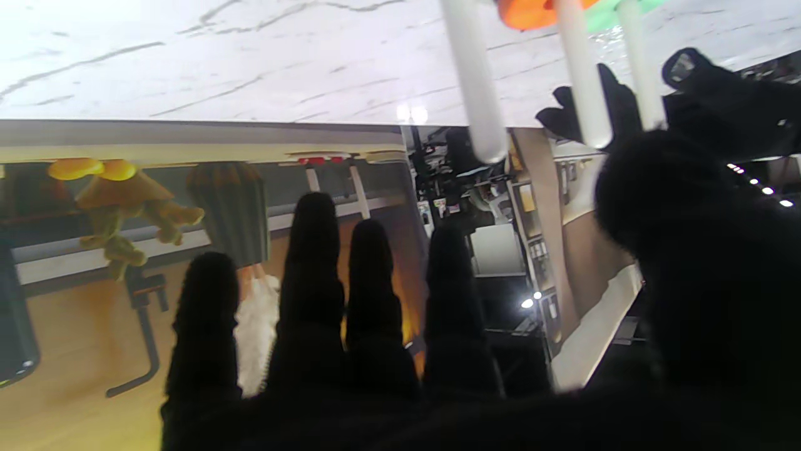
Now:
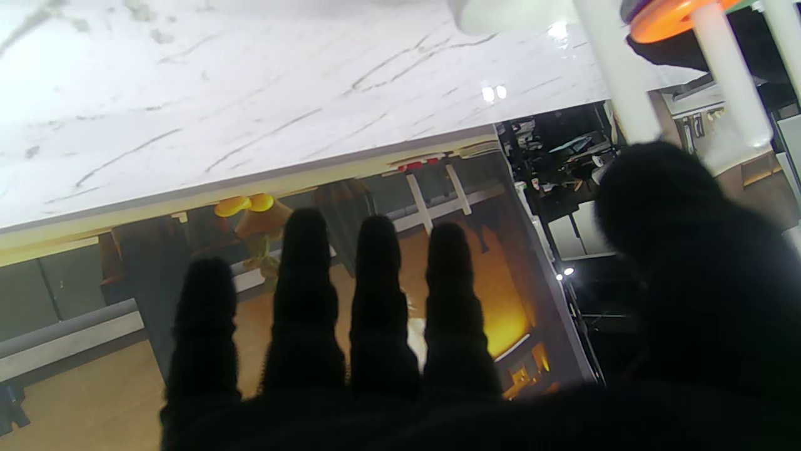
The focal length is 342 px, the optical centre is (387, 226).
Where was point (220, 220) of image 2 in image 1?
[55, 183]
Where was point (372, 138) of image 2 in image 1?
[248, 106]
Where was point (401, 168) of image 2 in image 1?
[301, 161]
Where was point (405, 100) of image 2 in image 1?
[283, 64]
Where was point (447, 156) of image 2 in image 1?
[353, 157]
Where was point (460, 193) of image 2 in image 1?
[361, 197]
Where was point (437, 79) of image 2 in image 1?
[318, 45]
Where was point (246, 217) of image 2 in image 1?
[94, 184]
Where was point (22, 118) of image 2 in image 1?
out of view
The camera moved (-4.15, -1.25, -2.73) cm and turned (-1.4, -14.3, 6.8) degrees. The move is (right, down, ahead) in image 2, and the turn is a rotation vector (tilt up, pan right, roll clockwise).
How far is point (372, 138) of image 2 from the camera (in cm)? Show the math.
In image 1: (248, 106)
Lens distortion: small
Without the rotation = (248, 106) rotated by (1.4, 14.3, -6.8) degrees = (327, 117)
Parallax in x = 327 - 372 = -45 px
Pixels from centre = 327 - 387 = -60 px
Depth = (focal length × move right - pixels from centre × move ahead) / parallax = (342 × (-4.15) - (-60) × (-2.73)) / (-45) = (-1419.3 - 163.8) / (-45) = -1583.1 / (-45) = 35.2 cm
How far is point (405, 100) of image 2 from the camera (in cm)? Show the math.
In image 1: (283, 64)
Lens distortion: small
Without the rotation = (283, 64) rotated by (1.4, 14.3, -6.8) degrees = (353, 70)
Parallax in x = 353 - 405 = -52 px
Pixels from centre = 353 - 387 = -34 px
Depth = (focal length × move right - pixels from centre × move ahead) / parallax = (342 × (-4.15) - (-34) × (-2.73)) / (-52) = (-1419.3 - 92.82) / (-52) = -1512.12 / (-52) = 29.1 cm
